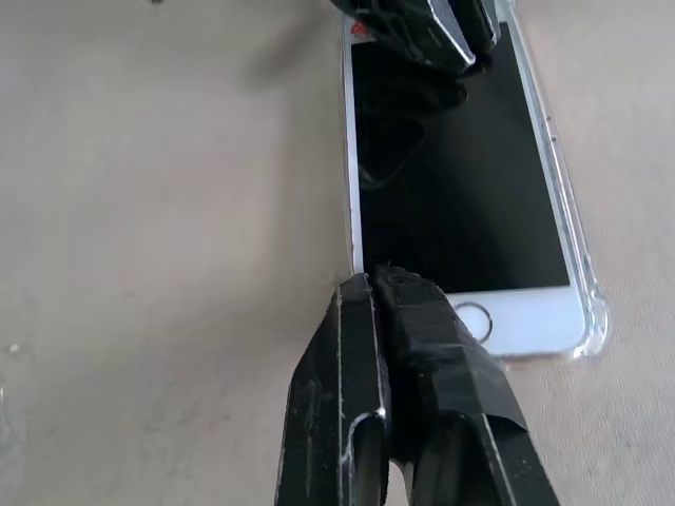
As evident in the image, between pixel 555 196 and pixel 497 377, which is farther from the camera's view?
pixel 555 196

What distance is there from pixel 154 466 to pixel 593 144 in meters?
0.147

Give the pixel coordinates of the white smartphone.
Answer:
(457, 190)

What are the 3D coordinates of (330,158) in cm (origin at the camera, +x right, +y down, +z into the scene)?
(-0.1, -2.9, 12.7)

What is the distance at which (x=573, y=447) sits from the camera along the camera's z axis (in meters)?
0.093

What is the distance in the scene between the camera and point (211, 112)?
5.57 inches

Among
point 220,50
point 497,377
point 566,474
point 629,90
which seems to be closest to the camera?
point 497,377

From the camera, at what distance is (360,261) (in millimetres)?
104

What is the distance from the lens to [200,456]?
107 mm

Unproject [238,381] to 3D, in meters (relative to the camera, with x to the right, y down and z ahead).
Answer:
(-0.025, 0.034, 0.111)

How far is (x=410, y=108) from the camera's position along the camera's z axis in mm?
117

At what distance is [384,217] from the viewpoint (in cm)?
10.8

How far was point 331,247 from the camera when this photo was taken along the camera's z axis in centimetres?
11.7

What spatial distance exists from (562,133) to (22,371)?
17.4cm

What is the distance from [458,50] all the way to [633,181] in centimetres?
5.9

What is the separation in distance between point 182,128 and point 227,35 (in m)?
0.040

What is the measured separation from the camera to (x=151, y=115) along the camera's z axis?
5.75 inches

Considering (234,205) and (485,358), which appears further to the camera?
(234,205)
